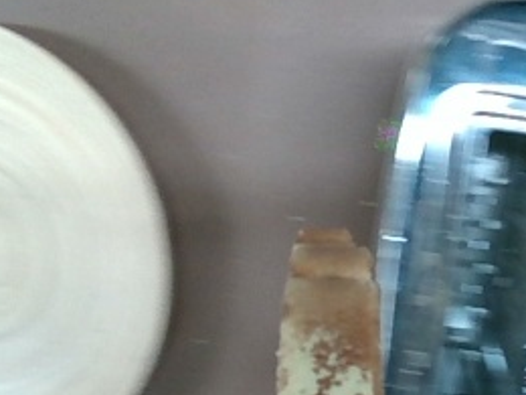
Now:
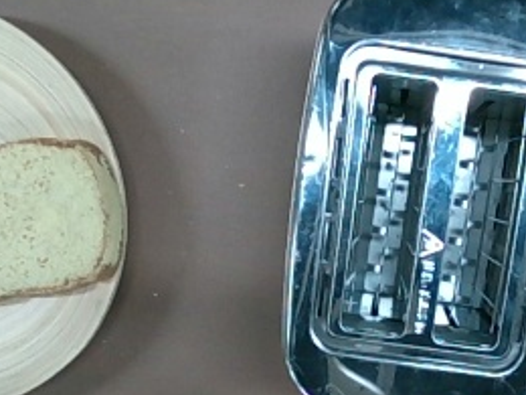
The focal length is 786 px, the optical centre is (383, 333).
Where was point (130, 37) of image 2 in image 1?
[165, 48]
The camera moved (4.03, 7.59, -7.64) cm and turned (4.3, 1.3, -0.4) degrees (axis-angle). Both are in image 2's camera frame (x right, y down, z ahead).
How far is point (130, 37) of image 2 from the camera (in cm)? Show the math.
In image 1: (165, 48)
Lens distortion: small
Without the rotation = (165, 48) rotated by (-4.3, -1.3, 0.4) degrees = (153, 110)
Shift in y = 110 - 37 = 73 px
Pixels from centre = 110 - 333 = -223 px
Depth = (focal length * move down - pixels from centre * move ahead) / shift = (786 * 7.59 - (-223) * (-7.64)) / 73 = (5965.74 - 1703.72) / 73 = 4262.02 / 73 = 58.4 cm
